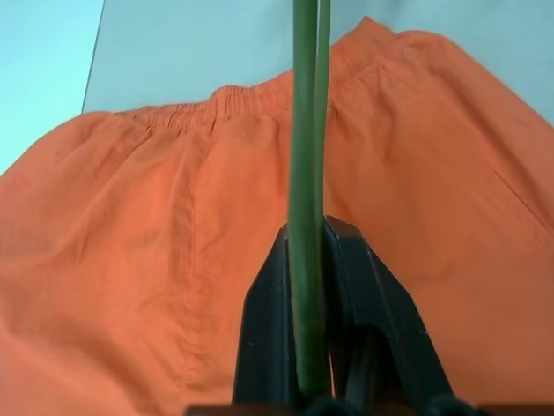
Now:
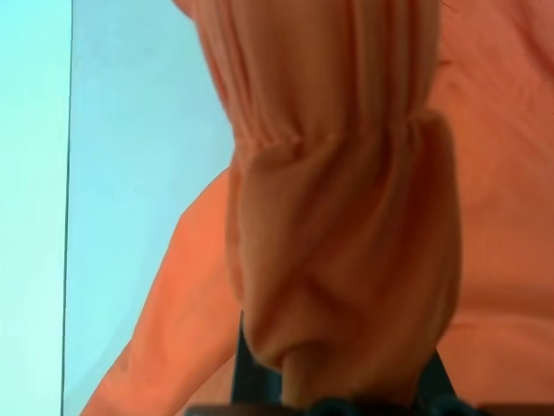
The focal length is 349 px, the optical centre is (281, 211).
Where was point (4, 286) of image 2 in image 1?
out of view
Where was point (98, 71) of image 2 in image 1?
hidden
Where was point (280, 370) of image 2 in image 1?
moved
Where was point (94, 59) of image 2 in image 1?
hidden
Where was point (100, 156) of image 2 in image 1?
hidden
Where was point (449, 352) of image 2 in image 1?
out of view
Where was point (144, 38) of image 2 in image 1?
hidden
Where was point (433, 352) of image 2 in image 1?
on the gripper
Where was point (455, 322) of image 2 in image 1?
out of view
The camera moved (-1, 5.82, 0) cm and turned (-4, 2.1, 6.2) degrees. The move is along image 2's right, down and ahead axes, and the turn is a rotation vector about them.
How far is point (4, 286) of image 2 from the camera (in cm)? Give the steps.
Same point in image 1: out of view, so can't triangulate
Estimated depth: about 30.3 cm
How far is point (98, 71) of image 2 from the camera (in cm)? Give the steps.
Same point in image 1: hidden, so can't triangulate
Estimated depth: about 31.3 cm
